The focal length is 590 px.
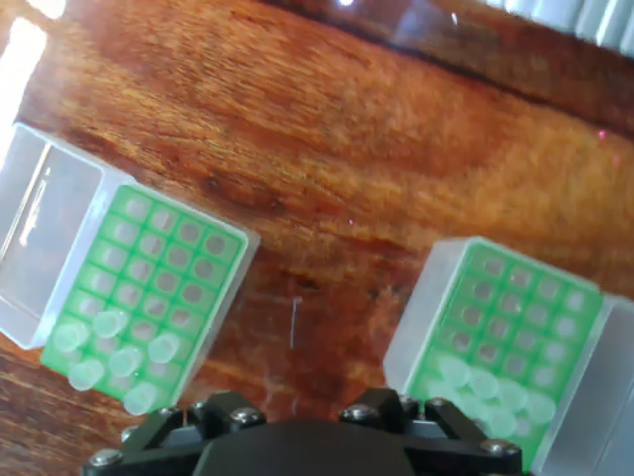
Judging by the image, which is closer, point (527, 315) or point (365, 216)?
point (527, 315)

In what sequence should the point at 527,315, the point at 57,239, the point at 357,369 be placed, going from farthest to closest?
the point at 357,369 → the point at 57,239 → the point at 527,315

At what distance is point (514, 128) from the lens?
0.49 metres

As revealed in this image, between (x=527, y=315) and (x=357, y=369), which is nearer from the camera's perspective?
(x=527, y=315)

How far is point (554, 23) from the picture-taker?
1.610 ft

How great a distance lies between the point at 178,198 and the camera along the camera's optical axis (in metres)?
0.49

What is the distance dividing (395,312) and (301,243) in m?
0.10

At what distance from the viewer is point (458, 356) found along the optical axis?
363mm

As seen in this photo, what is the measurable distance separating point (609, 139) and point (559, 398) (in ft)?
0.78

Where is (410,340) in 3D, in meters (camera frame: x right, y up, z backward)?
(0.064, -0.071, -0.413)

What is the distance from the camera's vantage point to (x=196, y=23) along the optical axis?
491mm

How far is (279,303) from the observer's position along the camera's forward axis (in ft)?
1.63

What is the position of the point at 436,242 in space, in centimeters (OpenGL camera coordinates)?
(9.8, -0.4, -48.9)

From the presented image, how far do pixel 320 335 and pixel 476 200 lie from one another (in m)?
0.17

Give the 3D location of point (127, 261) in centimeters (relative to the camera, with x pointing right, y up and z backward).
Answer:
(-11.5, -1.4, -36.2)

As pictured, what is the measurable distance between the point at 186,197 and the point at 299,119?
0.372 feet

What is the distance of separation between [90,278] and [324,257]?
0.20 meters

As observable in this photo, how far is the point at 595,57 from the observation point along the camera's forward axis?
490mm

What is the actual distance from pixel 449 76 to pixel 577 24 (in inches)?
4.42

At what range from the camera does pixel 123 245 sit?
362 millimetres

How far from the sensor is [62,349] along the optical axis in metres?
0.35

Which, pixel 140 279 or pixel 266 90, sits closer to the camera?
pixel 140 279

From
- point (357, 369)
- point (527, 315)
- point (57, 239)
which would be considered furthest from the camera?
point (357, 369)
